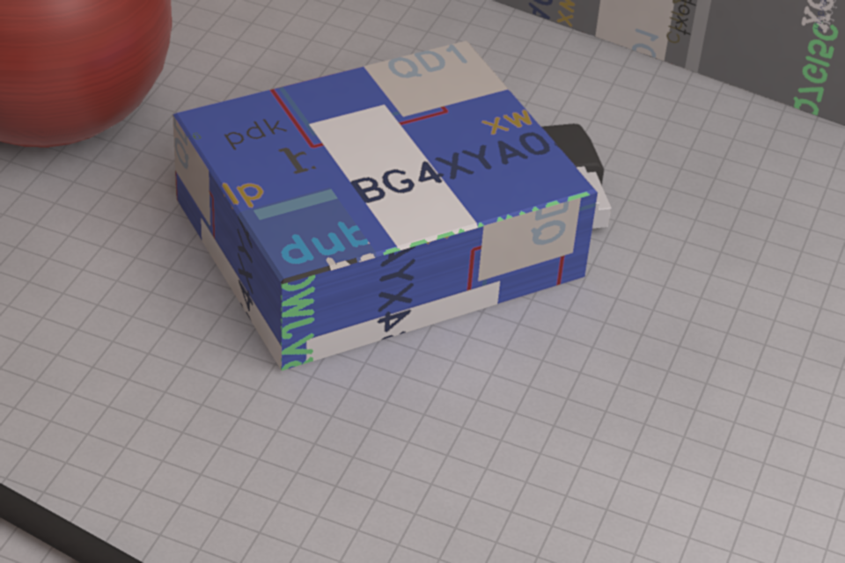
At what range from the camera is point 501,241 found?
1.458 ft

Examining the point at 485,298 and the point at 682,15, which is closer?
the point at 485,298

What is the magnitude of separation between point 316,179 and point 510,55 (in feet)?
0.372

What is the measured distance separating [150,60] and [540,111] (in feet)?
0.368

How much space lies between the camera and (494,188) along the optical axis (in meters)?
0.447

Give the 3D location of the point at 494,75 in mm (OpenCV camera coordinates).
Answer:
(19, -54, 481)

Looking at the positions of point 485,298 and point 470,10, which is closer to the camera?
point 485,298

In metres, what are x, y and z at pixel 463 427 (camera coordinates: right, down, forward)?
(0.009, 0.034, 0.429)

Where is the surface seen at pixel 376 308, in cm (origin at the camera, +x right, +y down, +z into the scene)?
(-1.1, 0.6, 43.9)

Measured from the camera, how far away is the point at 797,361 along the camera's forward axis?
0.451 m

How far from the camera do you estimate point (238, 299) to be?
0.455 m

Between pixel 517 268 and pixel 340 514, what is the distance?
0.082 metres

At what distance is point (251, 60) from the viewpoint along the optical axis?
0.530 m

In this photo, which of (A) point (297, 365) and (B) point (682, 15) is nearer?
(A) point (297, 365)

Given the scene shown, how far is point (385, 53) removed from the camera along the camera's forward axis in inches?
21.09

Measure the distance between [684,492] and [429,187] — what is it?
0.311 feet

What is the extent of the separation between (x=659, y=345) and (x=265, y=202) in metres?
0.102

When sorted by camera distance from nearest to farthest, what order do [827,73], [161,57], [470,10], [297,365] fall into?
1. [297,365]
2. [161,57]
3. [827,73]
4. [470,10]

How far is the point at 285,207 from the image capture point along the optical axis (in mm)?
438

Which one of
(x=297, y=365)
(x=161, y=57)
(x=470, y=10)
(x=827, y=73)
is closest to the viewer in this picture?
(x=297, y=365)

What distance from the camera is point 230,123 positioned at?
1.509ft

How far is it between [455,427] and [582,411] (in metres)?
0.031

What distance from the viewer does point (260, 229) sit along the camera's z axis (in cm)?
43.1
